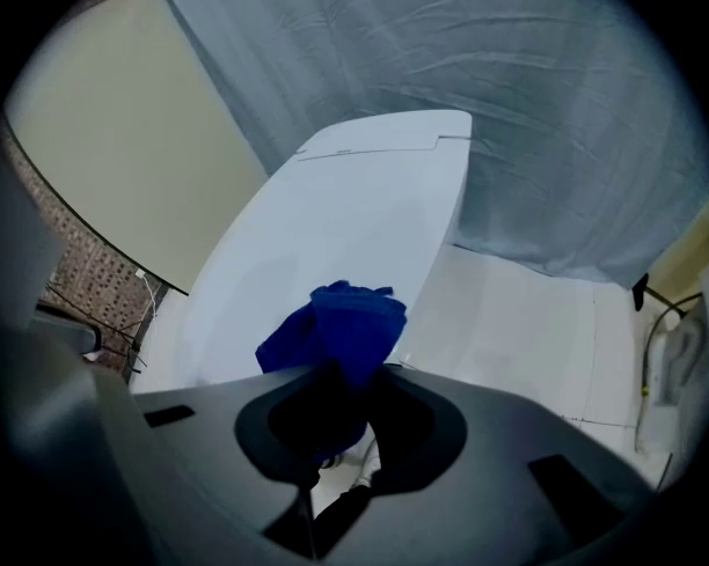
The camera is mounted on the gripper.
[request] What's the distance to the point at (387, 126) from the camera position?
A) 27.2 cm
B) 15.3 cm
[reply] A)
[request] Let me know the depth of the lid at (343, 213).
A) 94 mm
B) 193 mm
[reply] B)
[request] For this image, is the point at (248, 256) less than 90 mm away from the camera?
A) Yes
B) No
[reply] B)
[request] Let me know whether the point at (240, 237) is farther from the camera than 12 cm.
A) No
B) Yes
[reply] B)
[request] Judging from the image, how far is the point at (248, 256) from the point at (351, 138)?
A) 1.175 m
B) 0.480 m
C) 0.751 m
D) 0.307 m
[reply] D)
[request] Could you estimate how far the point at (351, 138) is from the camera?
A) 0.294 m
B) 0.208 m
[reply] A)
